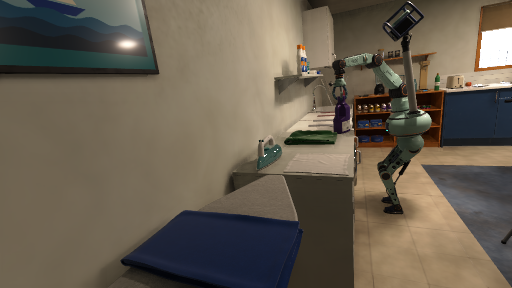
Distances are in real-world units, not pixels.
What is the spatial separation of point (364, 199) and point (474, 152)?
2277mm

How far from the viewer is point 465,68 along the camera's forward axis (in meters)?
3.779

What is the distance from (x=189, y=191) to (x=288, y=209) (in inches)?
16.61

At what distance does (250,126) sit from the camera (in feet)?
4.934

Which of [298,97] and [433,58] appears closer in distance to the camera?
[298,97]

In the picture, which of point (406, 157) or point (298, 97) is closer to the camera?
point (406, 157)

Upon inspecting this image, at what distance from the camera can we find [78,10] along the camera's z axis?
561mm

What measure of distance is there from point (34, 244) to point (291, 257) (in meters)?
0.560

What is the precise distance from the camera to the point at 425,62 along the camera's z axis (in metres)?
3.627

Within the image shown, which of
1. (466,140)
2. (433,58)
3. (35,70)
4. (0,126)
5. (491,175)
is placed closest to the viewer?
(0,126)

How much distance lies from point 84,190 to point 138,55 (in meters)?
0.421

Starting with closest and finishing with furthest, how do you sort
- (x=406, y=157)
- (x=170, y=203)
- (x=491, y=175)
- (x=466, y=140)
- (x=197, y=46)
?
(x=170, y=203) → (x=197, y=46) → (x=406, y=157) → (x=491, y=175) → (x=466, y=140)

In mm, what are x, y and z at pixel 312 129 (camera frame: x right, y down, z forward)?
(524, -134, 2127)

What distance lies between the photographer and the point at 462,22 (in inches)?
143.54

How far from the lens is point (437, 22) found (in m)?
3.760

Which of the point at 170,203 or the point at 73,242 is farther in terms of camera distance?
the point at 170,203

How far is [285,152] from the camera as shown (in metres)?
1.481

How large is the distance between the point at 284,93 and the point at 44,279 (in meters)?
2.045

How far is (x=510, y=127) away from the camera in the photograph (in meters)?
3.321

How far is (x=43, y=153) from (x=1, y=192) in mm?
98

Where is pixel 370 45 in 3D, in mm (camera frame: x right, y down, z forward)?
(2093, -1801, 4195)

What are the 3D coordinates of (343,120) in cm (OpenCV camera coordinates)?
(67.4, -18.1, 176.7)

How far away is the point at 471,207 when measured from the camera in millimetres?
2101
